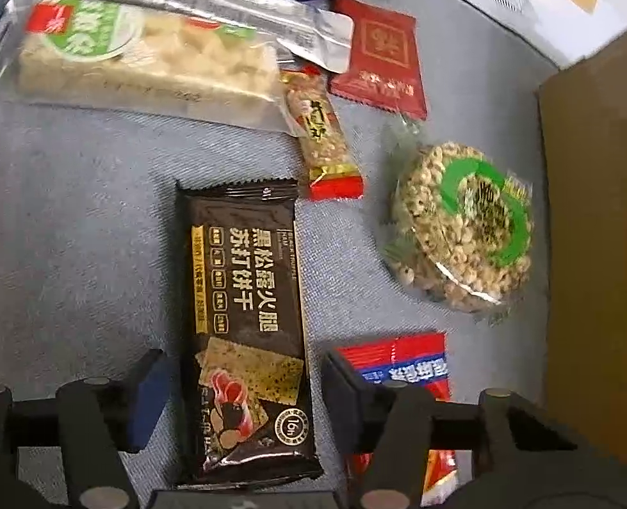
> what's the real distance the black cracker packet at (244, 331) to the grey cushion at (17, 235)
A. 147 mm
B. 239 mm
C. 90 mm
C
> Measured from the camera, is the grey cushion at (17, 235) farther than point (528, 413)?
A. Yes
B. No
A
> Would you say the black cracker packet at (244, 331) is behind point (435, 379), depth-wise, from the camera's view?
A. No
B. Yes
A
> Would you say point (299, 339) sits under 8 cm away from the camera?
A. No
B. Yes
A
